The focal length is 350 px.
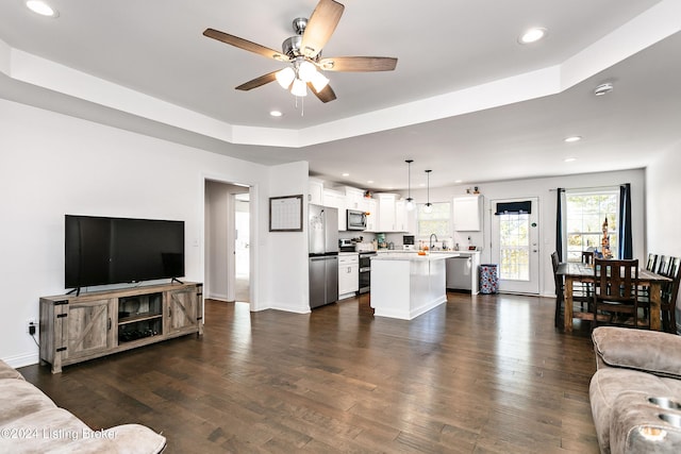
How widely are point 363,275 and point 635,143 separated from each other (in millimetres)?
4940

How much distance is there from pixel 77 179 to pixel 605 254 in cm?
703

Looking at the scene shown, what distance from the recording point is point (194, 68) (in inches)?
121

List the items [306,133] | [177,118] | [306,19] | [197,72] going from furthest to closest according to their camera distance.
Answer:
[306,133] > [177,118] > [197,72] > [306,19]

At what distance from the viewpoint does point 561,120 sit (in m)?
3.74

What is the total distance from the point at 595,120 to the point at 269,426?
4.34m

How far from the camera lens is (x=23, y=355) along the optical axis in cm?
328

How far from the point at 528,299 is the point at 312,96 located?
5753mm

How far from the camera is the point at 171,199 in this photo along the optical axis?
14.7 feet

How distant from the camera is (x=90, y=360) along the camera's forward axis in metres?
3.42

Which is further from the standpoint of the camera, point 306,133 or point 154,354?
point 306,133

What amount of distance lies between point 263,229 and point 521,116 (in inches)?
163

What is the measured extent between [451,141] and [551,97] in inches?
57.8

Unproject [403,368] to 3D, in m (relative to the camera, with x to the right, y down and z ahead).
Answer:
(0.59, 1.31, 3.20)

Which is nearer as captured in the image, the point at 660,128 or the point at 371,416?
the point at 371,416

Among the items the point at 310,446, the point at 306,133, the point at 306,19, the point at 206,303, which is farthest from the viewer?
the point at 206,303

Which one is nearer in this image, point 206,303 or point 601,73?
point 601,73

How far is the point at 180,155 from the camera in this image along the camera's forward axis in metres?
4.62

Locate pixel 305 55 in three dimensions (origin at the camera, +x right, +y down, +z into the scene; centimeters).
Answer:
(-22, -110, 223)

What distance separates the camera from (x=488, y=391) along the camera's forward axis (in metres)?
2.73

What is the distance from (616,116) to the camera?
3.66m

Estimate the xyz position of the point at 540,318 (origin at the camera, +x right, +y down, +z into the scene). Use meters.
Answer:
(2.96, 1.36, 5.13)

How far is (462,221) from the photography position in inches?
309
